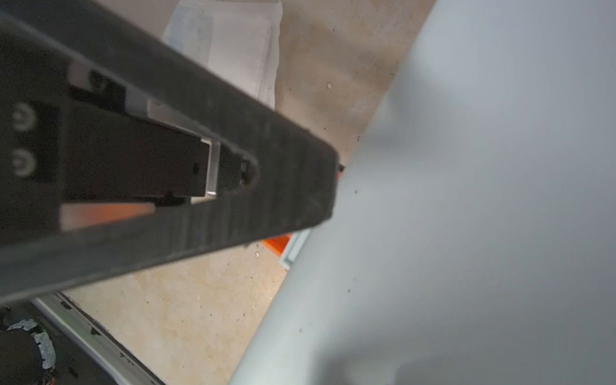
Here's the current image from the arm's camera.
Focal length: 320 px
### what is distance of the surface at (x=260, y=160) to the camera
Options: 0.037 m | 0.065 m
0.065 m

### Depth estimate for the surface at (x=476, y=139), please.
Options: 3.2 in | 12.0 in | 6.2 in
3.2 in

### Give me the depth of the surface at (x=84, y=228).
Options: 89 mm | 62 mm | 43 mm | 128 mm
62 mm

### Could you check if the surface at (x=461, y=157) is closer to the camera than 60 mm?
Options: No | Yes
No

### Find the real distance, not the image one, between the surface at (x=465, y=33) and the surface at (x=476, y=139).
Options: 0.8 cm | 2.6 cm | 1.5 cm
2.6 cm

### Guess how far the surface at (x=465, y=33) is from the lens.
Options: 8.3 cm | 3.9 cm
8.3 cm

